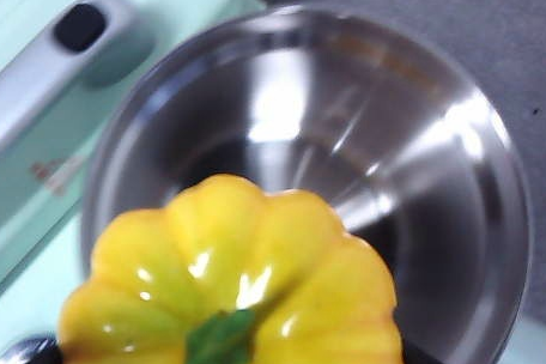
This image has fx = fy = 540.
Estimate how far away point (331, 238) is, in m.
0.117
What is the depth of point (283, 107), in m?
0.219
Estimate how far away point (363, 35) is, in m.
0.193
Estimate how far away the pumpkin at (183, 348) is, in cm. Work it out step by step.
Real span ~ 7.1 cm
Opposite edges: (61, 348), (400, 348)
Apparent span = 400 - 61 = 339 px
Distance from the camera = focal length * real span / apparent span = 540 * 7.1 / 339 = 11.3 cm
